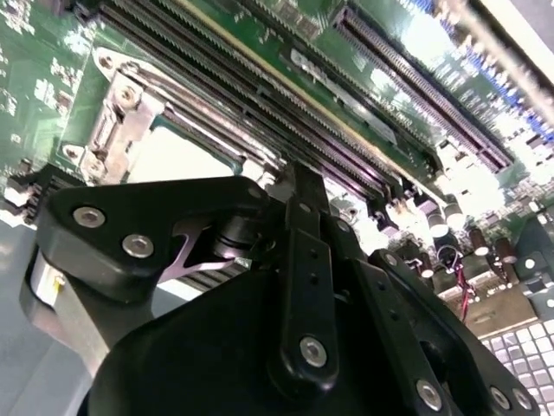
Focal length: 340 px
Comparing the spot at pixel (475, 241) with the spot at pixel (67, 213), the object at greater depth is the spot at pixel (475, 241).
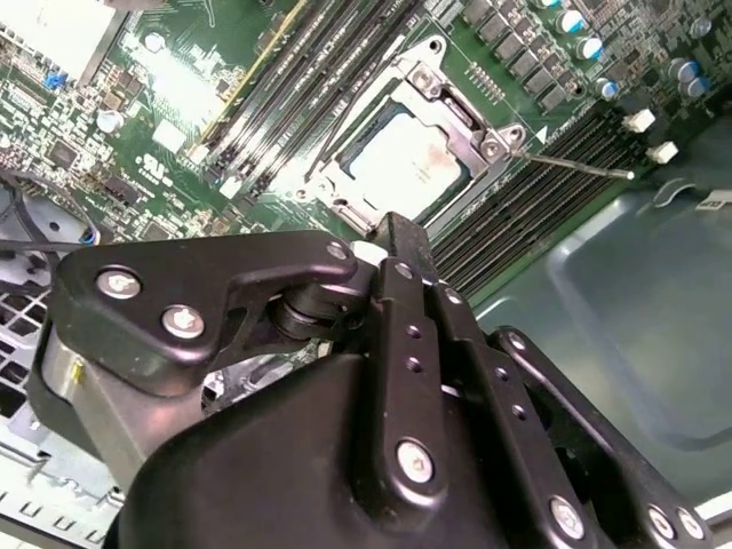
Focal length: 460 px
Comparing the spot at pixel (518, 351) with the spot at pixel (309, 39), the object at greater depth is the spot at pixel (309, 39).
